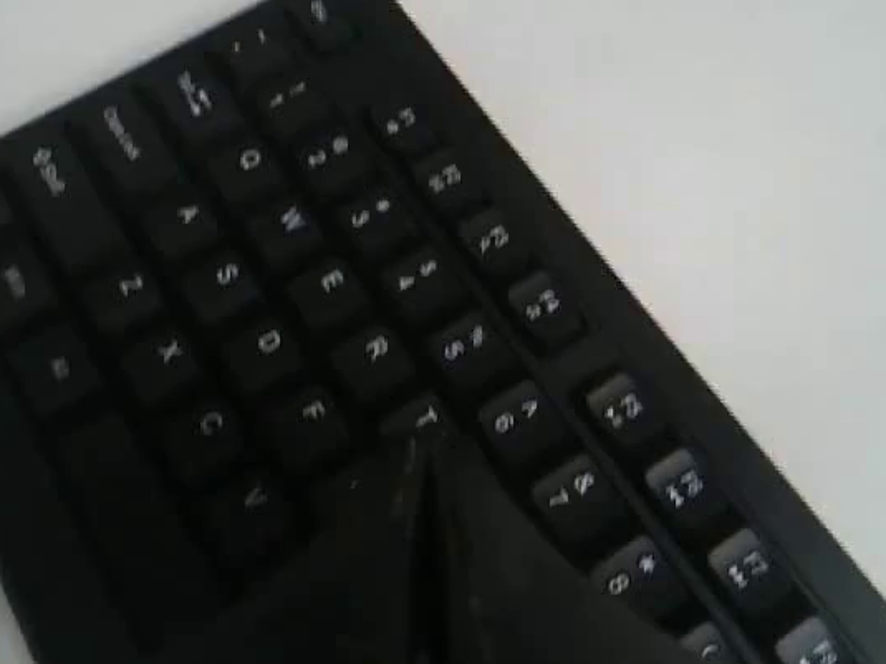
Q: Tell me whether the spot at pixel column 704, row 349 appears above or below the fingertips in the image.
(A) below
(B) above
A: B
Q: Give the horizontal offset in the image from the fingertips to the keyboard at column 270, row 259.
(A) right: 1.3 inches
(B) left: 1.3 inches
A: B
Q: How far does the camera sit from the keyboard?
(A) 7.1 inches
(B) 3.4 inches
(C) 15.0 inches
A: A
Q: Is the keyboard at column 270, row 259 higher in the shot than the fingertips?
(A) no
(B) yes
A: B
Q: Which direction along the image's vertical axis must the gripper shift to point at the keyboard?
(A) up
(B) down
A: A
